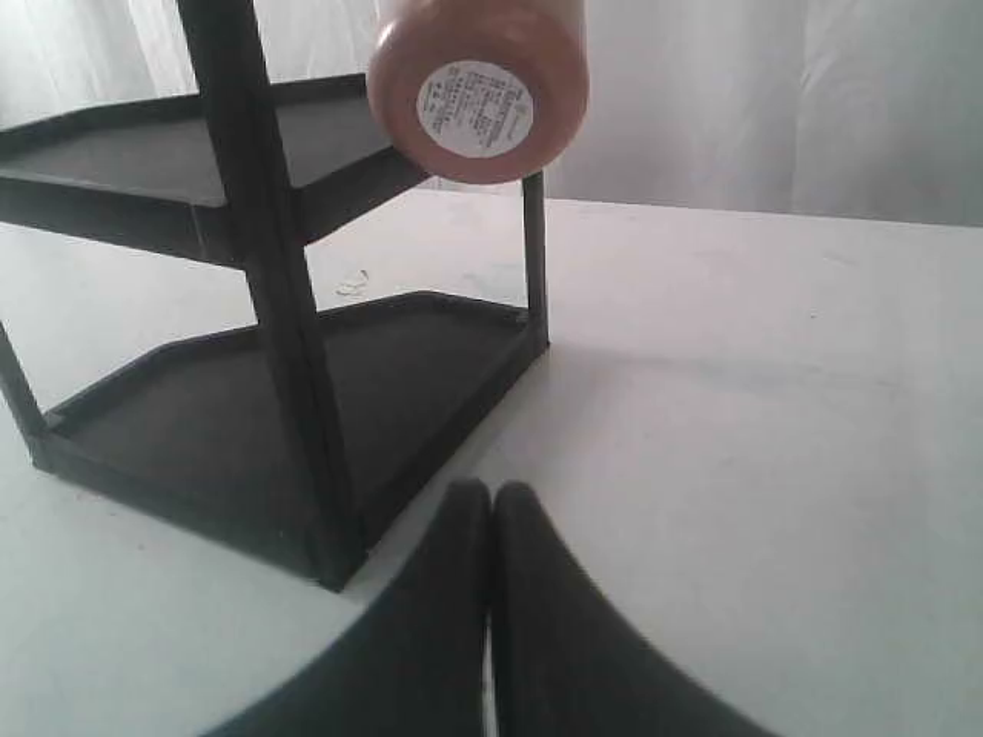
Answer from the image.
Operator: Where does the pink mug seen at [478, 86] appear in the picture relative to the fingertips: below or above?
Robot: The pink mug seen at [478, 86] appears above the fingertips in the picture.
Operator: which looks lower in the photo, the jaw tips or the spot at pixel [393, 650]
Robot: The spot at pixel [393, 650] is lower in the photo.
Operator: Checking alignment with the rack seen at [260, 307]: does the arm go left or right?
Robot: Left, no doubt.
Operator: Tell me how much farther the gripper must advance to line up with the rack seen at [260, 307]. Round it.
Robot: 0.17 meters more.
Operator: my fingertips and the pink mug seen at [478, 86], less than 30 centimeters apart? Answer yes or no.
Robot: yes
